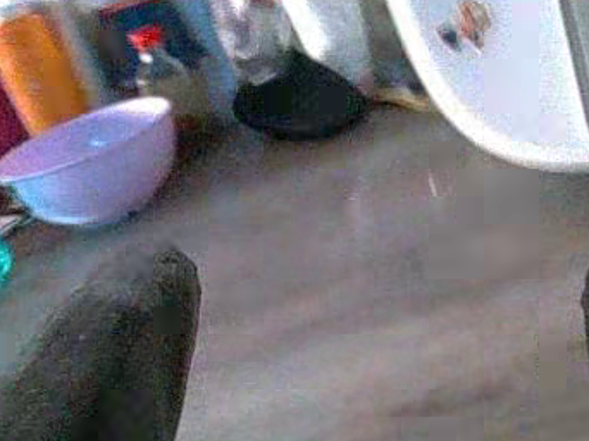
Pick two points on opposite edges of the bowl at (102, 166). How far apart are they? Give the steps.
Actual size ≈ 11.0 cm
Opposite edges: (22, 199), (175, 138)
Size in the image = √((175 − 22)² + (199 − 138)²) = 165 px
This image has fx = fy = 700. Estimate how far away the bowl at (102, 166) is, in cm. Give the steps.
Depth = focal length × actual size / size in the image = 700 × 11.0 / 165 = 46.7 cm
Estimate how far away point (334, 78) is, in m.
0.510
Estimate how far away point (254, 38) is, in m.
0.539
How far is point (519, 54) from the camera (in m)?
0.319
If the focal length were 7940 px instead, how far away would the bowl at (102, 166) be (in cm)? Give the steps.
Depth = focal length × actual size / size in the image = 7940 × 11.0 / 165 = 529.3 cm
